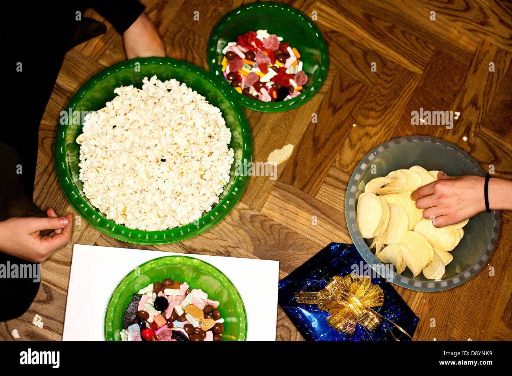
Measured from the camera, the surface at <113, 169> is 29 inches away.
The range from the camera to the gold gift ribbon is 30 inches.
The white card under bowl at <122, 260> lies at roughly 30 inches from the camera.
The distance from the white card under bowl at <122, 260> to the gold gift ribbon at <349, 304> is 13 inches.
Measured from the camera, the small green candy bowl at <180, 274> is 30 inches away.
